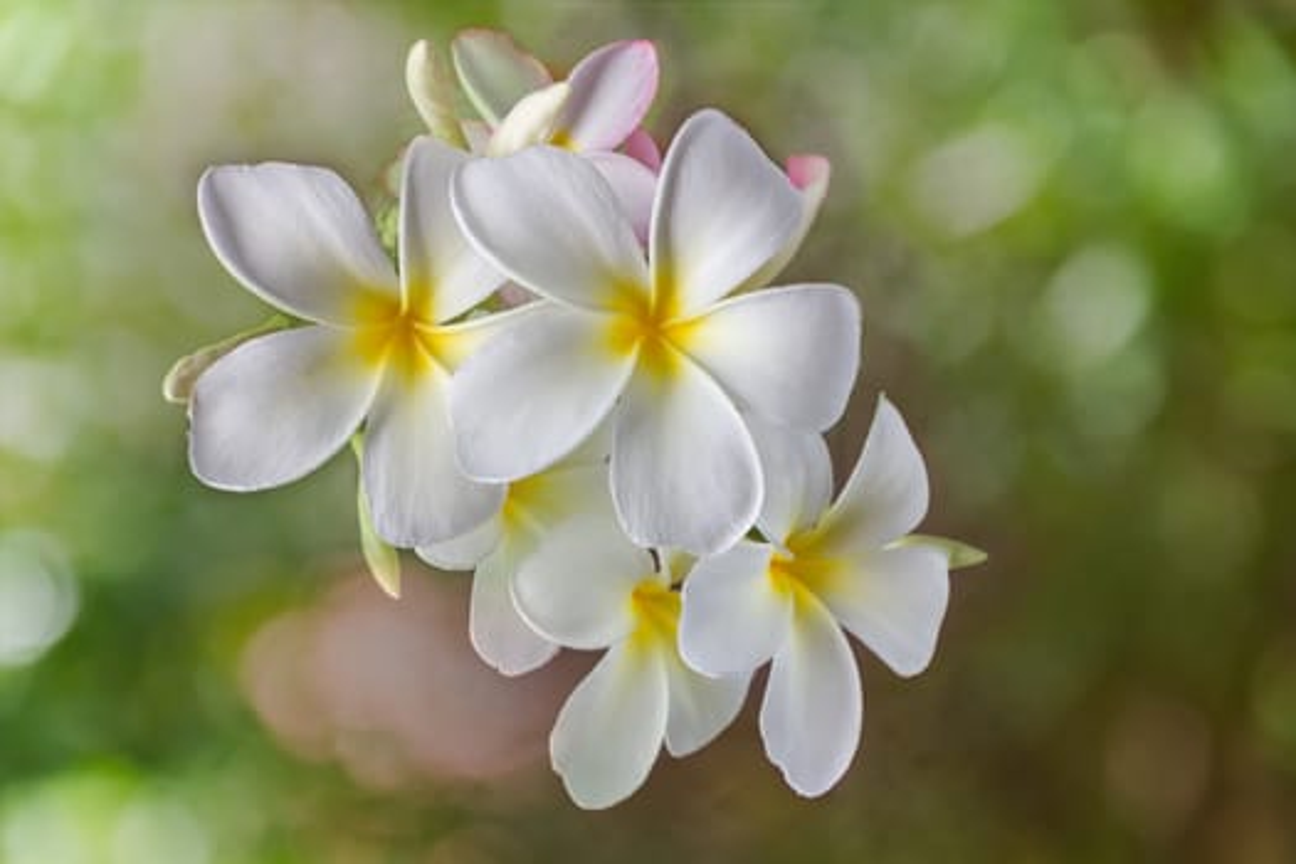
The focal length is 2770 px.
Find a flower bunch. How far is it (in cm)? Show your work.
Position in the image: (588, 408)
Endpoints: (262, 164), (907, 675)
Apparent span = √((907 − 262)² + (675 − 164)²) = 823 px
Real span ≈ 14.9 cm
Distance from the camera = focal length × real span ÷ apparent span = 2770 × 14.9 ÷ 823 = 50.1 cm
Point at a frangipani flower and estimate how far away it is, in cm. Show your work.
Position in the image: (648, 329)
Endpoints: (544, 151), (756, 512)
Apparent span = √((756 − 544)² + (512 − 151)²) = 419 px
Real span ≈ 7.5 cm
Distance from the camera = focal length × real span ÷ apparent span = 2770 × 7.5 ÷ 419 = 49.6 cm
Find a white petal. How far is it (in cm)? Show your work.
Position in the image: (717, 213)
Endpoints: (694, 312), (734, 124)
Apparent span = √((734 − 694)² + (312 − 124)²) = 192 px
Real span ≈ 3.4 cm
Distance from the camera = focal length × real span ÷ apparent span = 2770 × 3.4 ÷ 192 = 49.1 cm
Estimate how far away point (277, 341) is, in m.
0.50
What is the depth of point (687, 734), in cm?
55.7
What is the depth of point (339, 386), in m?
0.50
